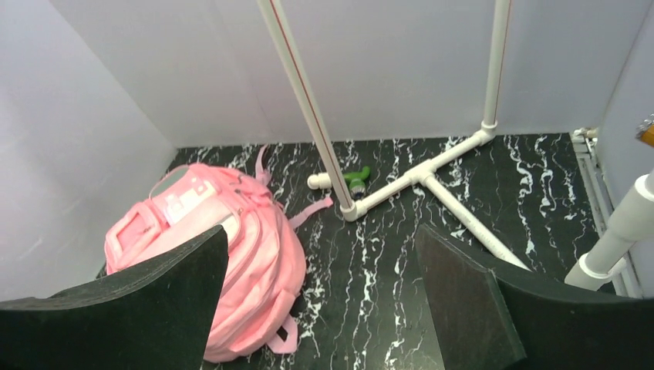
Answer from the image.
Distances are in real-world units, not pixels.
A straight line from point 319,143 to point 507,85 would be 0.439 m long.
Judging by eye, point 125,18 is 0.790 m from the camera.
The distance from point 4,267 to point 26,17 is 0.556 m.
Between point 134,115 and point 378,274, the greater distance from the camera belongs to point 134,115.
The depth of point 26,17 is 0.744 m.
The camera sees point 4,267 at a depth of 0.713 m.
